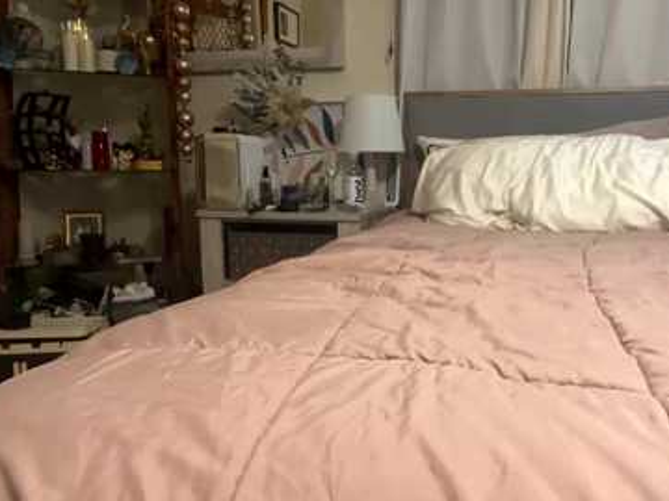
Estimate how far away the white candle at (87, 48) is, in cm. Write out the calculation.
Opposite edges: (84, 27), (88, 71)
Physical size ≈ 16.8 cm
Apparent size = √((88 - 84)² + (71 - 27)²) = 44 px
Focal length ≈ 640 px
Depth = focal length · physical size / apparent size = 640 · 16.8 / 44 = 244.4 cm
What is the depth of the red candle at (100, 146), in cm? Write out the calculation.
Opposite edges: (101, 128), (102, 171)
Physical size ≈ 16.9 cm
Apparent size = √((102 - 101)² + (171 - 128)²) = 43 px
Depth = focal length · physical size / apparent size = 640 · 16.9 / 43 = 251.5 cm
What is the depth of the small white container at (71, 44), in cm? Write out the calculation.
Opposite edges: (68, 19), (71, 70)
Physical size ≈ 19.2 cm
Apparent size = √((71 - 68)² + (70 - 19)²) = 51 px
Depth = focal length · physical size / apparent size = 640 · 19.2 / 51 = 240.9 cm
